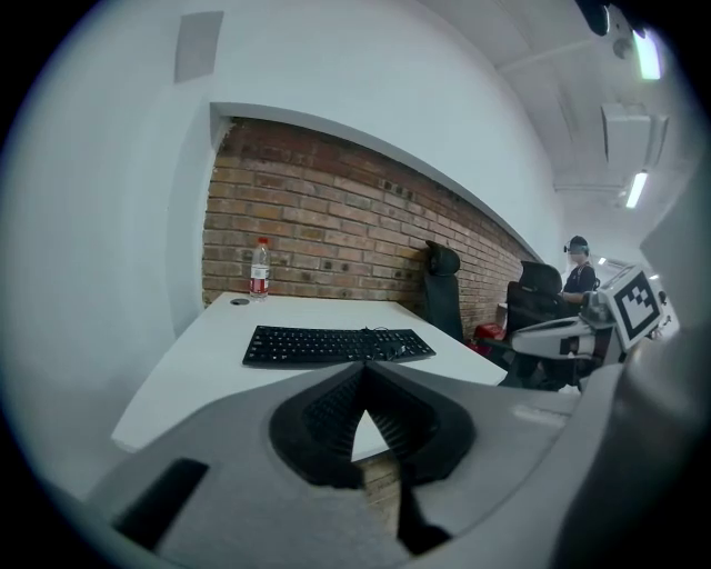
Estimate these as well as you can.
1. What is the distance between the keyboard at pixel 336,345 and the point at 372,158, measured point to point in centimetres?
76.0 cm.
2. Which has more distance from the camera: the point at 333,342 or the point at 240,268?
The point at 240,268.
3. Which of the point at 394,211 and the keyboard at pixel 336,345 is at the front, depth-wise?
The keyboard at pixel 336,345.
